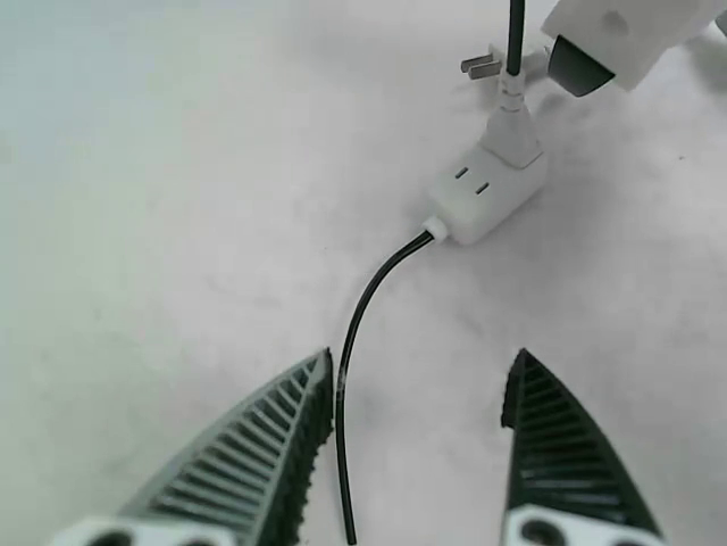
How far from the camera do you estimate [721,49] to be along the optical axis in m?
0.22

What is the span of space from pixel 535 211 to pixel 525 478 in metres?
0.15

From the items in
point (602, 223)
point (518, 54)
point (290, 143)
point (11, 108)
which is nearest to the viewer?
point (518, 54)

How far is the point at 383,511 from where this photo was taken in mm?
184

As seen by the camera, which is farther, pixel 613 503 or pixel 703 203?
pixel 703 203

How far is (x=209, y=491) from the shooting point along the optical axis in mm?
84

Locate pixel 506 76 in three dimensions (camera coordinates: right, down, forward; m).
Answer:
(0.048, -0.067, 0.175)

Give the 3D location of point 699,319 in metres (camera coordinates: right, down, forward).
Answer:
(0.119, 0.016, 0.183)

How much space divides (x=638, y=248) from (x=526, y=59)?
0.11 m

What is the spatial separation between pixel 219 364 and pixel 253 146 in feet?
0.37

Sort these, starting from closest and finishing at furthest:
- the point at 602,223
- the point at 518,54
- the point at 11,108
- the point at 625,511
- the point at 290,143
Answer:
the point at 625,511, the point at 518,54, the point at 602,223, the point at 290,143, the point at 11,108

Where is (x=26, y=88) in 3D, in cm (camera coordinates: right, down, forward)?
(-21.8, -12.0, 33.0)

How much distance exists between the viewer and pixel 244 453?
0.09 meters

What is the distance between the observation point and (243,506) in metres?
0.08

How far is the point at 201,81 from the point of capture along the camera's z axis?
0.955 ft

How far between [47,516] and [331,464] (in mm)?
126

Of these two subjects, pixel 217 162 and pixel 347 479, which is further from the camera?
pixel 217 162

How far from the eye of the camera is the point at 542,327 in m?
0.20

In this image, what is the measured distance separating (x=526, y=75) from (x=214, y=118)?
161 millimetres

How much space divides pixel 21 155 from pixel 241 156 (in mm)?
148

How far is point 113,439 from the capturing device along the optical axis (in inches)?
8.66

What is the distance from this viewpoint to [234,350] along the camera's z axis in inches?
8.74

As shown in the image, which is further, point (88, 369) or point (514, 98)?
point (88, 369)
